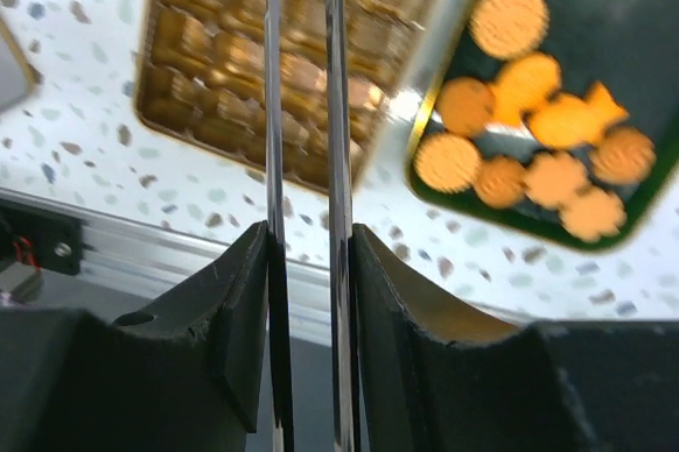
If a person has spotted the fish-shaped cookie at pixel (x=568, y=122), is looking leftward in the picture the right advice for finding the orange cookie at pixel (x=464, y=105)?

Yes

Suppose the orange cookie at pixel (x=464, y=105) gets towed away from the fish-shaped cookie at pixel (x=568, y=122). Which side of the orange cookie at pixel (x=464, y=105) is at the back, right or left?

Right

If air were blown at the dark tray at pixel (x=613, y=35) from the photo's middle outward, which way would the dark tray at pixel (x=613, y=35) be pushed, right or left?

Right

